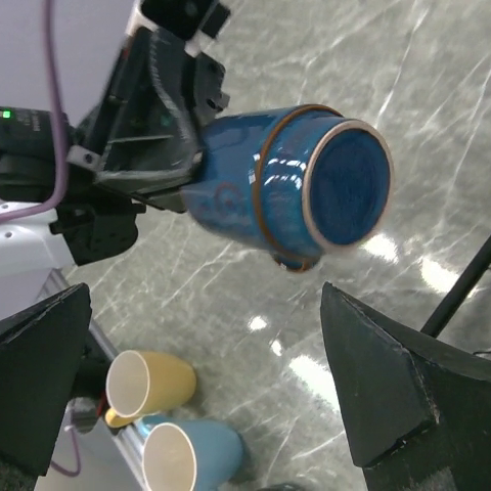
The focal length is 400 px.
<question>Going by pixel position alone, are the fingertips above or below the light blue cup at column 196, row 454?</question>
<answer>Above.</answer>
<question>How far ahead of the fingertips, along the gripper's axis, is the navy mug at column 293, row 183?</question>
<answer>~2.5 centimetres.</answer>
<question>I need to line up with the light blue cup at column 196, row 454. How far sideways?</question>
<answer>Left by 1.6 centimetres.</answer>
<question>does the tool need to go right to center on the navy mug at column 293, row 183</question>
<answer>Yes.</answer>
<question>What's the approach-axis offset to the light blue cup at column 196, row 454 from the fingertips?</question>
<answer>~1.6 centimetres.</answer>
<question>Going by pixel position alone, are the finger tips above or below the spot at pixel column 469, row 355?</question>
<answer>Above.</answer>
